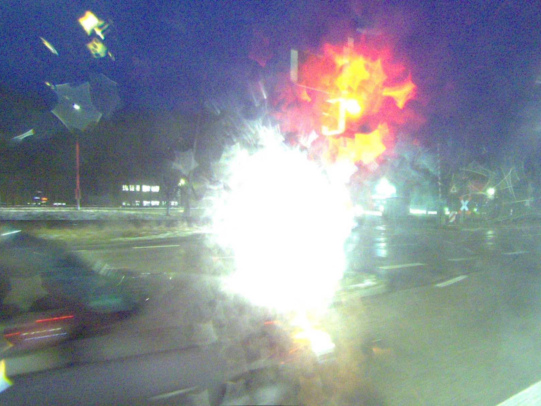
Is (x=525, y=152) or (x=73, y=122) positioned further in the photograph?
(x=73, y=122)

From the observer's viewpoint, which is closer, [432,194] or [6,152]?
[432,194]

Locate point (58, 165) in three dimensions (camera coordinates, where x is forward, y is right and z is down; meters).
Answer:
(47.41, -30.59, -5.21)

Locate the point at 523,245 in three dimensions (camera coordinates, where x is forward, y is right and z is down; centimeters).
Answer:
(1285, 962, 156)

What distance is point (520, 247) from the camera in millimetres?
12075

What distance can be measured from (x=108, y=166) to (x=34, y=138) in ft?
35.8

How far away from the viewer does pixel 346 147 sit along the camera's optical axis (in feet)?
19.8

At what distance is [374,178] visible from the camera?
602 centimetres

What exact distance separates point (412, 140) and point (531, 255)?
53.8 ft

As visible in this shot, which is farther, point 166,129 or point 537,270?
point 166,129

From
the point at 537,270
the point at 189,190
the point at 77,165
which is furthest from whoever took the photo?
the point at 77,165

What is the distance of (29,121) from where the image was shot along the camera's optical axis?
46.6 meters

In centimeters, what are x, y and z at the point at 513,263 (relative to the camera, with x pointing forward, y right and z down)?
(866, 624, 150)

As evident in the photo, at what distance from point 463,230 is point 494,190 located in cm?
314

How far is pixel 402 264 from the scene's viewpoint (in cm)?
864

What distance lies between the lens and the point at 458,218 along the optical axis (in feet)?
78.3

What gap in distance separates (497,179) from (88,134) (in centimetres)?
4427

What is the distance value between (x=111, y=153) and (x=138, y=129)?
30.0 ft

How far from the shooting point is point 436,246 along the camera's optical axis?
2456 cm

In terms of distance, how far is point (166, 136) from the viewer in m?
51.0

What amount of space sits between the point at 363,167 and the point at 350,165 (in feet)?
0.77

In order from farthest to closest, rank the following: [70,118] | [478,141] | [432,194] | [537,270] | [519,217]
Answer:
[70,118] > [519,217] > [432,194] > [478,141] > [537,270]

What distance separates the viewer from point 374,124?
5834 mm
